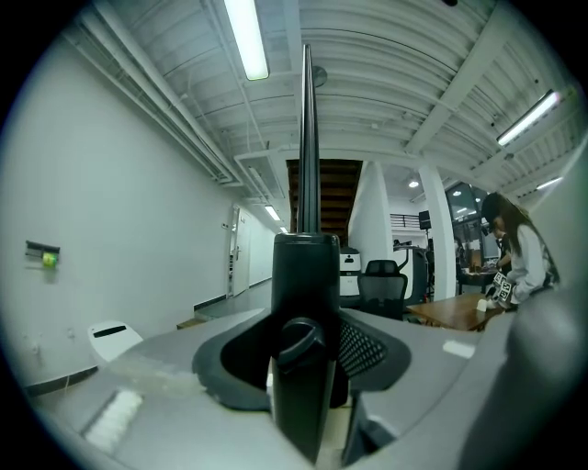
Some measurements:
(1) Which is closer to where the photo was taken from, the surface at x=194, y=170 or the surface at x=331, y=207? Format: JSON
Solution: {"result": "surface at x=194, y=170"}
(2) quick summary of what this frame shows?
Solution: A fisheye view of a white-walled indoor workspace with a black gripper part in the middle, an office chair behind it and a long-haired person at a wooden table on the right.
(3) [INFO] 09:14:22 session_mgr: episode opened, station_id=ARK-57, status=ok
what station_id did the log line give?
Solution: The station_id is ARK-57.
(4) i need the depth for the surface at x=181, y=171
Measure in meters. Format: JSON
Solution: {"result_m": 1.49}
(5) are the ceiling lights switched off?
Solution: no, they're on
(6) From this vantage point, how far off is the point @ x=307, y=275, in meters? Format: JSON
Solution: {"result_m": 0.10}
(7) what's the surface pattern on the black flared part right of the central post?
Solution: a grid of small holes or dimples
